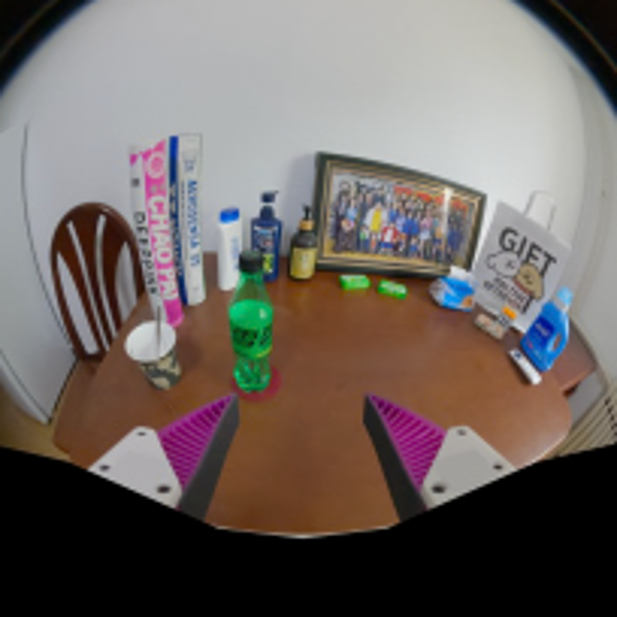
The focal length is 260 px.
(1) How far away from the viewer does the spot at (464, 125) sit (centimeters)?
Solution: The estimated depth of the spot at (464, 125) from the camera is 61.5 centimeters.
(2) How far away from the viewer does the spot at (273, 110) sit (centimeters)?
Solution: The estimated depth of the spot at (273, 110) from the camera is 58.0 centimeters.
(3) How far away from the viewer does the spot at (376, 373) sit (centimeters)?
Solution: The estimated depth of the spot at (376, 373) from the camera is 51.0 centimeters.
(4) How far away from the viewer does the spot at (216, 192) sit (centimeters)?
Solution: The estimated depth of the spot at (216, 192) from the camera is 70.8 centimeters.
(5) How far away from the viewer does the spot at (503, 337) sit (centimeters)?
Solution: The estimated depth of the spot at (503, 337) from the camera is 64.8 centimeters.
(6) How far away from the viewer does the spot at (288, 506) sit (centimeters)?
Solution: The estimated depth of the spot at (288, 506) from the camera is 28.8 centimeters.
